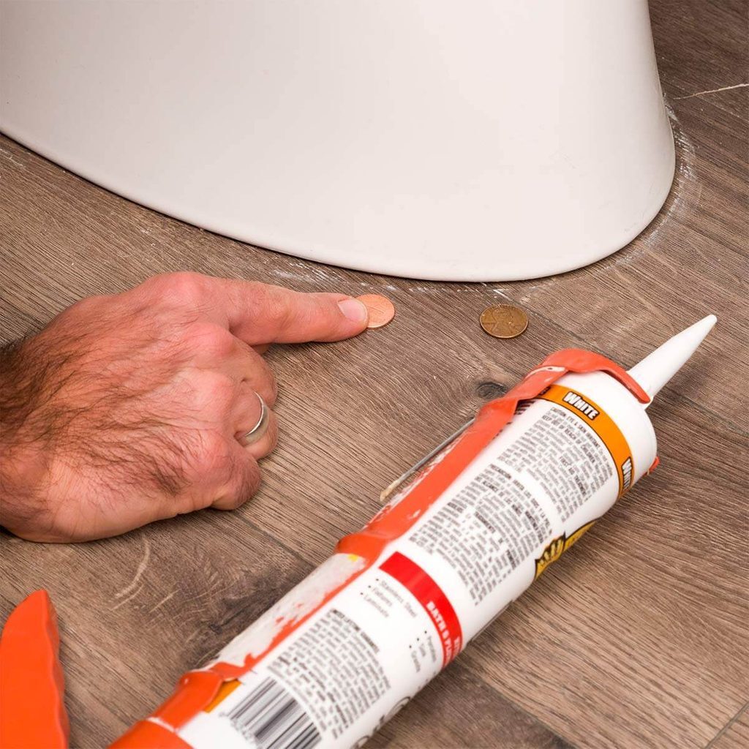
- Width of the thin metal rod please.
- around 0.003 metres
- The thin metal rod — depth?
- around 0.575 metres
